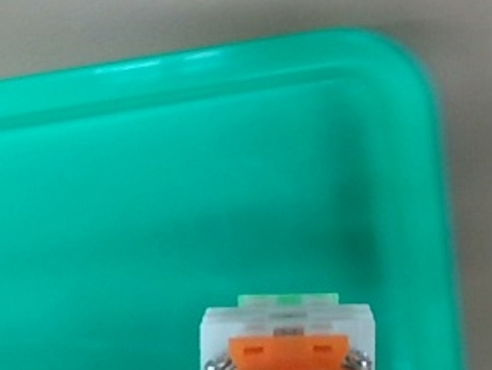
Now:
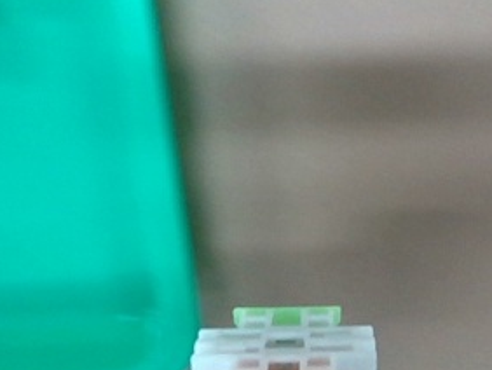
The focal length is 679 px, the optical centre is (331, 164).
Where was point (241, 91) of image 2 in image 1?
[490, 293]
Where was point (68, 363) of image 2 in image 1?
out of view
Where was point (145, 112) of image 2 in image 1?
[437, 338]
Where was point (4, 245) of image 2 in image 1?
out of view
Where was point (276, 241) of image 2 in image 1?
out of view
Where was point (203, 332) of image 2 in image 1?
moved
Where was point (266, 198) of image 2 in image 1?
out of view
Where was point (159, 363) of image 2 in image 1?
out of view
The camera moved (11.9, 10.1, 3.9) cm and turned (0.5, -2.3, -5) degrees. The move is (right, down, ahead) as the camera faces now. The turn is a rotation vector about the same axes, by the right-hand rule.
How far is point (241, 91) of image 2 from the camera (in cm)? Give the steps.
Match in image 1: (490, 293)
Lens distortion: small
Corrected for the turn = (490, 293) rotated by (-0.5, 2.3, 5) degrees = (507, 315)
Parallax in x = 507 - 241 = 266 px
Pixels from centre = 507 - 331 = 176 px
Depth = (focal length * move right - pixels from centre * move ahead) / parallax = (679 * 11.9 - 176 * 3.9) / 266 = (8080.1 - 686.4) / 266 = 7393.7 / 266 = 27.8 cm
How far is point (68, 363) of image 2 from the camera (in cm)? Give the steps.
Match in image 1: out of view, so can't triangulate
Depth by eye: about 29.3 cm
